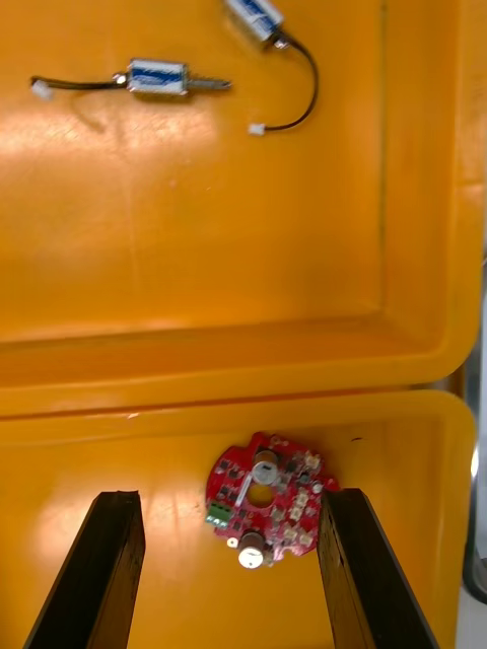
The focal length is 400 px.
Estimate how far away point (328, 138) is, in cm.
23.0
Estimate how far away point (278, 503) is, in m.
0.27
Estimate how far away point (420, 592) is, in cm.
23.7
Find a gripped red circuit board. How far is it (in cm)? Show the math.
Position in the image: (296, 481)
Endpoints: (241, 563), (290, 440)
Apparent size = √((290 − 241)² + (563 − 440)²) = 132 px
Actual size ≈ 8.8 cm
Depth = focal length × actual size ÷ apparent size = 400 × 8.8 ÷ 132 = 26.7 cm
